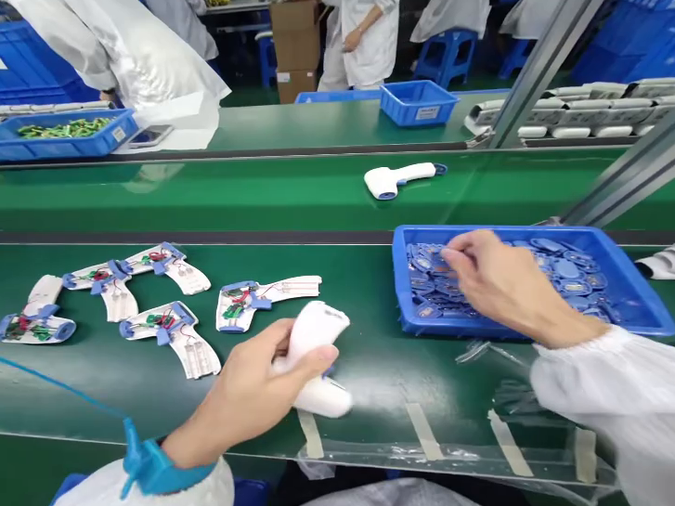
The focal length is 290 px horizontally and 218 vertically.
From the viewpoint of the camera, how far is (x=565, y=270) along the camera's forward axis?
1.213 feet

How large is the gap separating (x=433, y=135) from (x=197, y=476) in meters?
0.955

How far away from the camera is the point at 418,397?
0.994 feet

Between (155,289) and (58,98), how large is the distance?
2.140 metres

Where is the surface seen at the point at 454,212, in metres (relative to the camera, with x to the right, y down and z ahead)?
(0.320, -0.143, 0.862)

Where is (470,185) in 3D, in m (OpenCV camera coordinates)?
(0.319, -0.215, 0.771)

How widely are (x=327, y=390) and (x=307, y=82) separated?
3.054 m

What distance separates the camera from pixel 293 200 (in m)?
1.217

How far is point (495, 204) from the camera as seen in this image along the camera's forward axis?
0.804 m

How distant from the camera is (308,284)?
1.308 feet

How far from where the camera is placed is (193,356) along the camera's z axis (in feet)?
1.047

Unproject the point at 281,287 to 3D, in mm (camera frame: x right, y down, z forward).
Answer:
(-78, 63, 391)

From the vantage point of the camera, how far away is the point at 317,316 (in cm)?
23.1

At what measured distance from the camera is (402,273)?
34.3 centimetres

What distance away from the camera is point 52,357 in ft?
1.055
